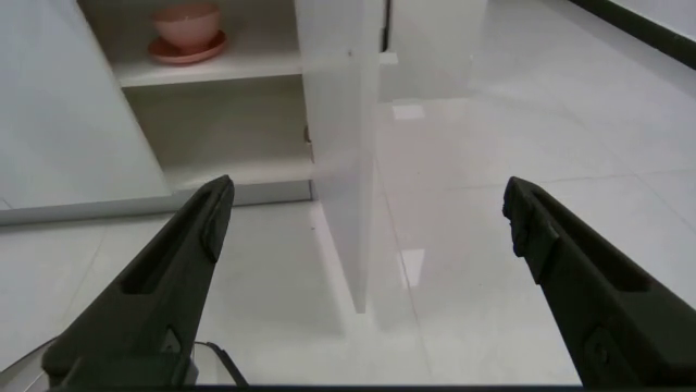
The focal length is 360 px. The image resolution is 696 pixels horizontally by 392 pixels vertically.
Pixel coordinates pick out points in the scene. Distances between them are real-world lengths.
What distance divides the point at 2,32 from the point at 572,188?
4.243 ft

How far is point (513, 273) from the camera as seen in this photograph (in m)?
0.800

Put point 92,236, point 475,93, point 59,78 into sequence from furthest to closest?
point 475,93 > point 92,236 > point 59,78

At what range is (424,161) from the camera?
1064 mm

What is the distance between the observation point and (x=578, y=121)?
1.175 m

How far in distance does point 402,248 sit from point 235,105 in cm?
65.6

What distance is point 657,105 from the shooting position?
1.224 meters

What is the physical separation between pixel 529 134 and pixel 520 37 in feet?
2.427

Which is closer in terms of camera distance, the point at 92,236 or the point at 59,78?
the point at 59,78

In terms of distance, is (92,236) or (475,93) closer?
(92,236)

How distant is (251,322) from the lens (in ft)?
2.440

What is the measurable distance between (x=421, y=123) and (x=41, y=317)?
3.723 feet

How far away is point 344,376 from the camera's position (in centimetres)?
66.6

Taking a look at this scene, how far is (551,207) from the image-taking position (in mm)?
100

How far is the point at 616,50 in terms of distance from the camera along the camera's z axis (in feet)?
4.897

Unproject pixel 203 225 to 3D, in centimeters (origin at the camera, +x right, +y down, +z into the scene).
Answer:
(-4.0, 0.8, 9.8)

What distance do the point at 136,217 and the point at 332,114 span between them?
74.2 centimetres

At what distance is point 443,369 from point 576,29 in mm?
1737

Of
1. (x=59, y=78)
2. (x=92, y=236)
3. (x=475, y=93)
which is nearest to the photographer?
(x=59, y=78)

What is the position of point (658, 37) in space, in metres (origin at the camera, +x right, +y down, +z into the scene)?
(1.336, -0.687, 1.512)

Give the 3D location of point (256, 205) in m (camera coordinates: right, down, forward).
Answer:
(-0.252, 0.023, 0.966)

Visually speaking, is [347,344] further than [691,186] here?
No

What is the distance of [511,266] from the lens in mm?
812
